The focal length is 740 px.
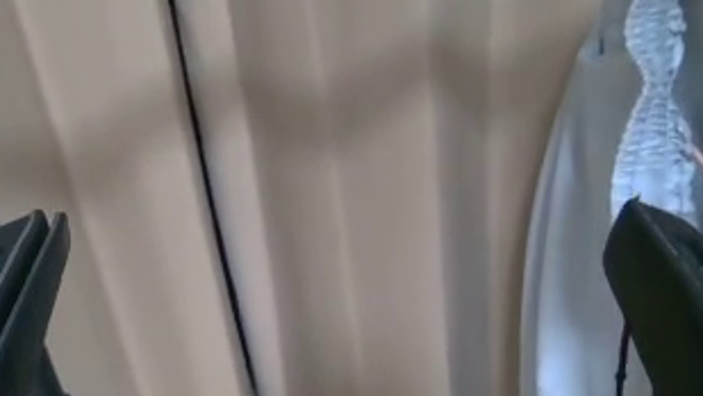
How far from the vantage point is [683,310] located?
0.130 metres

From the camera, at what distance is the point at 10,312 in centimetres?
12.2

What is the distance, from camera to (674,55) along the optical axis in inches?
13.90

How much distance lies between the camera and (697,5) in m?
0.343

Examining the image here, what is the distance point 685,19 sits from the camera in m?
0.347
